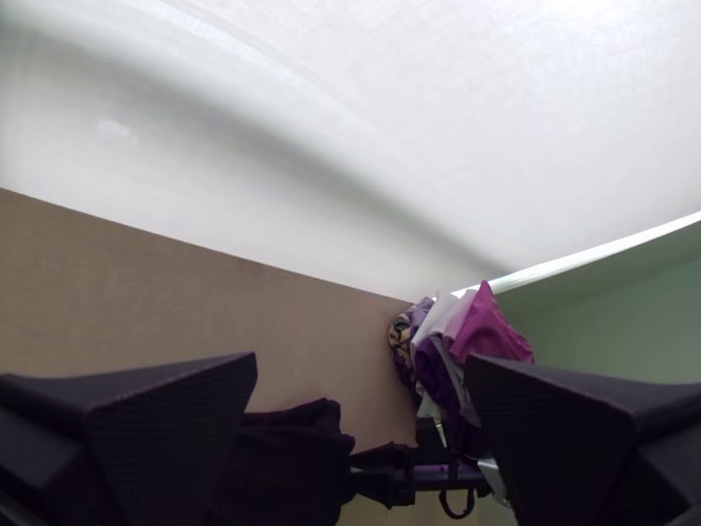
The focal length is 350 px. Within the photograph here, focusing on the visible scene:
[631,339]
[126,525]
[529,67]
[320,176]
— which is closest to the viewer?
[126,525]

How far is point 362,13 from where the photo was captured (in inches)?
9.87

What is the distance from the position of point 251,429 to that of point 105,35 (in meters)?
0.455

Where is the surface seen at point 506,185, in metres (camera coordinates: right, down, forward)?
(0.261, -0.132, 0.541)

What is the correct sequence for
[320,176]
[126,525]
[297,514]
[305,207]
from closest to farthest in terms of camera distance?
[126,525] → [297,514] → [320,176] → [305,207]

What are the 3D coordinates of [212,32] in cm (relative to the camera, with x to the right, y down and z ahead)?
(-12.4, -20.7, 24.6)

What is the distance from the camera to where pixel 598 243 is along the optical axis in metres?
0.845

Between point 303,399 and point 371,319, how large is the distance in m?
0.225

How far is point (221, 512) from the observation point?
0.293 m

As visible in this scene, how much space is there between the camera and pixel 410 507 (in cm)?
54.3

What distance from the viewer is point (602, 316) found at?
1.540 metres

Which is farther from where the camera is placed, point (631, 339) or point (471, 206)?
point (631, 339)

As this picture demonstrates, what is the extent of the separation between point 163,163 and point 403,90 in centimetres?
31.1

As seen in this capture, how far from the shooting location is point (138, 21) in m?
0.211

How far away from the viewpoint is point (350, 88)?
0.337 metres

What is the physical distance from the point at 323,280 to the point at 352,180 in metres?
0.178

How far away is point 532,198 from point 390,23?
453 mm

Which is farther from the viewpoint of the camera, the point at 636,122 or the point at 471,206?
the point at 471,206

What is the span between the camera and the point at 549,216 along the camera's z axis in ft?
2.166

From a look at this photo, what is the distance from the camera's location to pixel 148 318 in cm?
34.5

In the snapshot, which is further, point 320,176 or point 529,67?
point 320,176

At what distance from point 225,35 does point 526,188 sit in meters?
0.521

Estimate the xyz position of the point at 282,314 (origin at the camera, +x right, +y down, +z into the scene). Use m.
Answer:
(-0.098, 0.074, 0.496)
